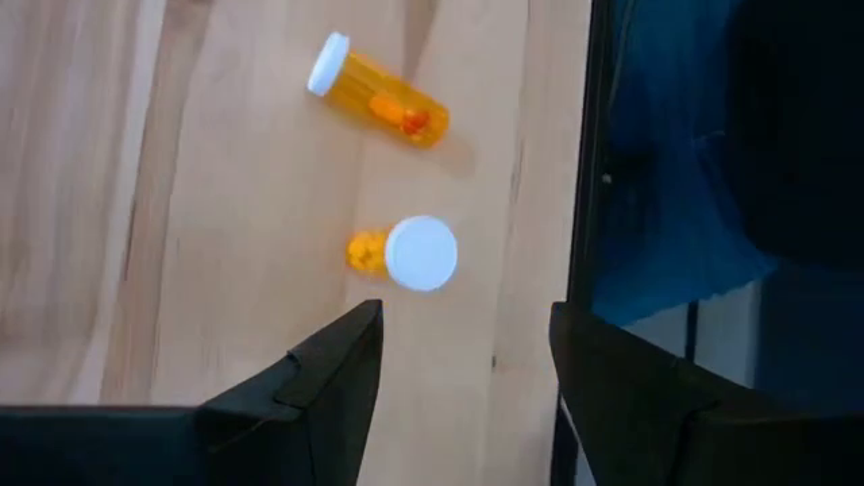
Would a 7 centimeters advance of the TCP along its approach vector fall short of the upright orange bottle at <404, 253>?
no
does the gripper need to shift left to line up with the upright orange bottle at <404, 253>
yes
